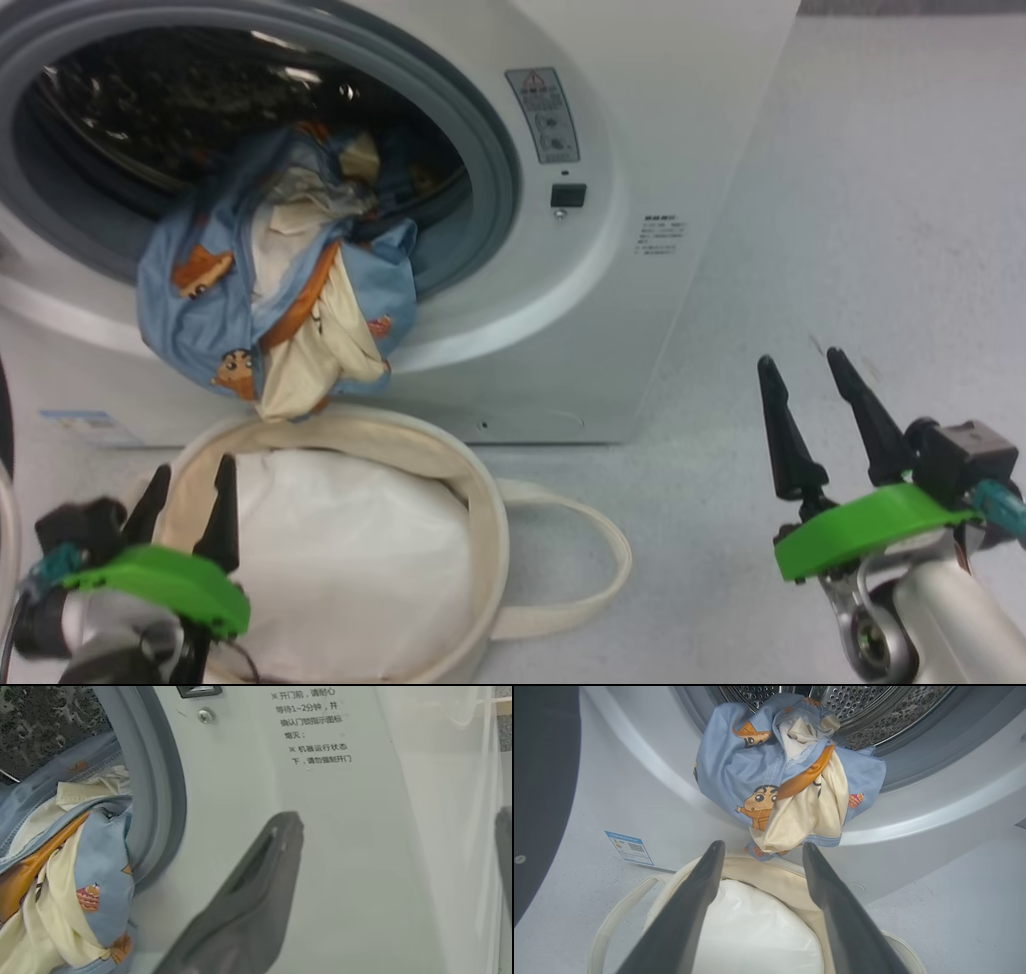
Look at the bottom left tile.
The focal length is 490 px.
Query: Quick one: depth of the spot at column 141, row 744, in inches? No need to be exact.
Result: 12 inches
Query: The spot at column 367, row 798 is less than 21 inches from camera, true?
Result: Yes
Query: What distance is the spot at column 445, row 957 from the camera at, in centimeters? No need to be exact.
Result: 30 centimeters
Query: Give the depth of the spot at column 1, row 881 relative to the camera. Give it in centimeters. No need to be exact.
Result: 43 centimeters
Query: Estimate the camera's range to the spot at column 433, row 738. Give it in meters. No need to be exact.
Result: 0.27 meters
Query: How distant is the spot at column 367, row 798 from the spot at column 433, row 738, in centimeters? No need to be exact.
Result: 7 centimeters
